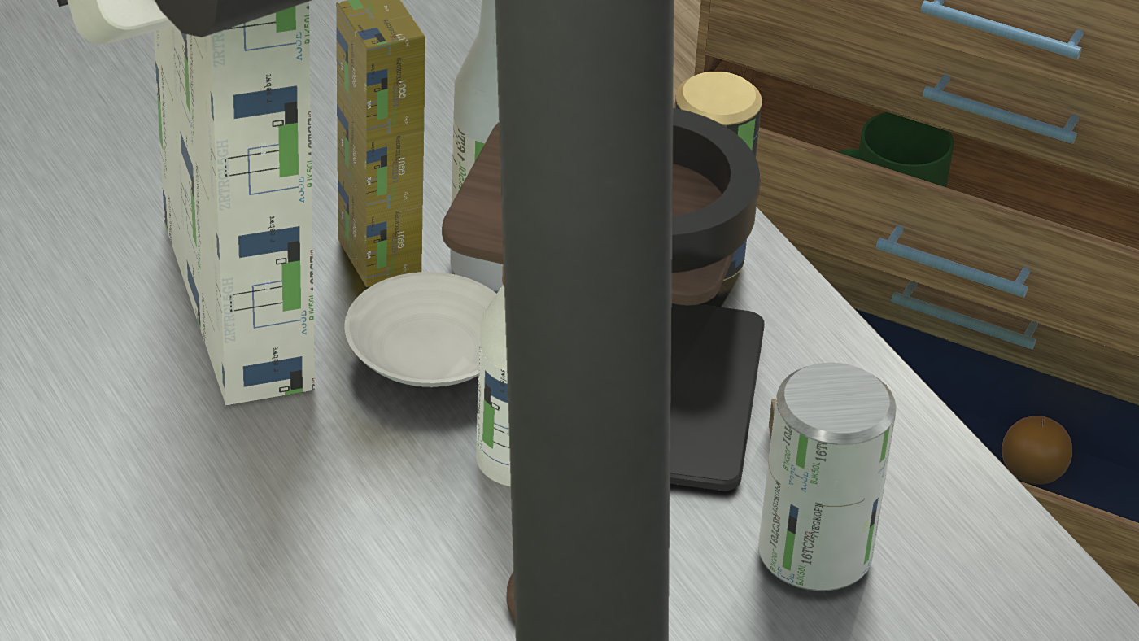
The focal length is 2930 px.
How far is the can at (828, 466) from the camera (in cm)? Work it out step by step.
Real size ≈ 13.3 cm
Endpoints: (813, 590), (841, 364)
Size in pixels = sqrt((841 - 813)^2 + (590 - 364)^2) = 228 px
Depth = focal length * real size / size in pixels = 2930 * 13.3 / 228 = 170.9 cm
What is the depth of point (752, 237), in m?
1.906
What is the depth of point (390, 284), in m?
1.821
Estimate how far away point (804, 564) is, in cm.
164.8
